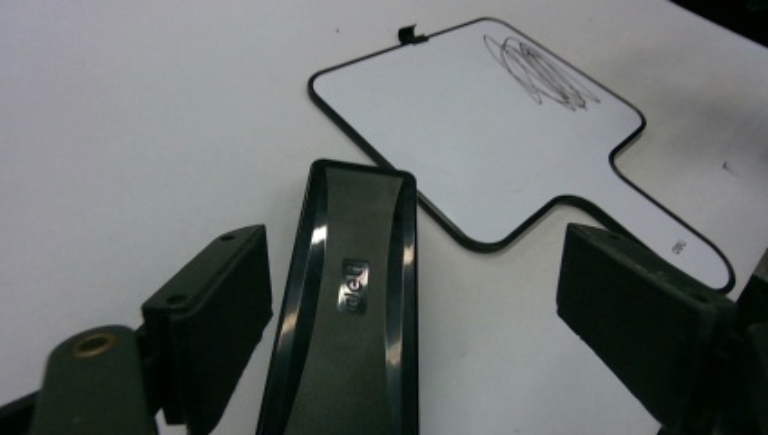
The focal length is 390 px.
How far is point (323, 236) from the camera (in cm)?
15.5
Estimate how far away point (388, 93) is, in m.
0.259
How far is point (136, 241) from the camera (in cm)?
16.8
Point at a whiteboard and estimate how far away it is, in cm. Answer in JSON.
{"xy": [464, 107], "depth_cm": 26.3}
